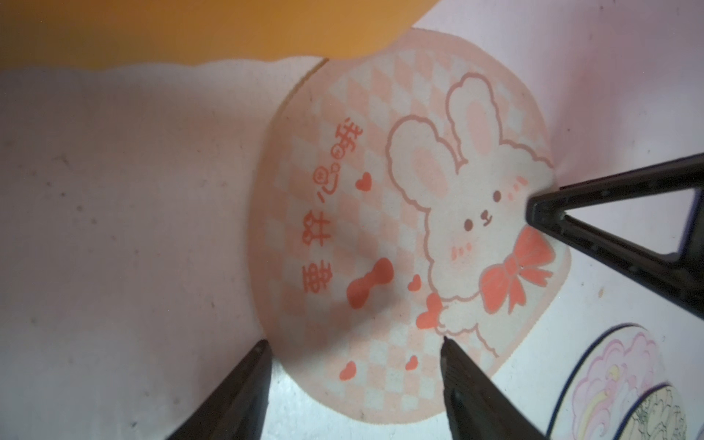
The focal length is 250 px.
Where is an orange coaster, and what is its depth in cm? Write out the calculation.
Position in the image: (397, 254)
Edges: (370, 56), (437, 413)
Span in pixels = √((437 - 370)² + (413 - 56)²) = 363 px
True span ≈ 16.6 cm
Depth = focal length × true span / span in pixels = 250 × 16.6 / 363 = 11.4 cm
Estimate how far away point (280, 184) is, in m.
0.093
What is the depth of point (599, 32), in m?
0.157
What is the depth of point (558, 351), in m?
0.165
